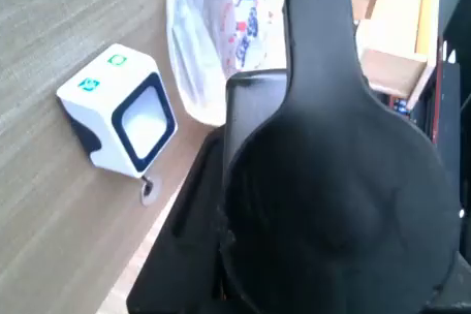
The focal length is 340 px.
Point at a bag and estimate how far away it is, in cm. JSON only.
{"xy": [224, 4], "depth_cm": 57.0}
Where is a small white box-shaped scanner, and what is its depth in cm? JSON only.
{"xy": [114, 98], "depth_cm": 32.3}
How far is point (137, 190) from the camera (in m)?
0.525
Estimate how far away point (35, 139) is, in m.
0.315
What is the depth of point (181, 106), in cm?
57.9
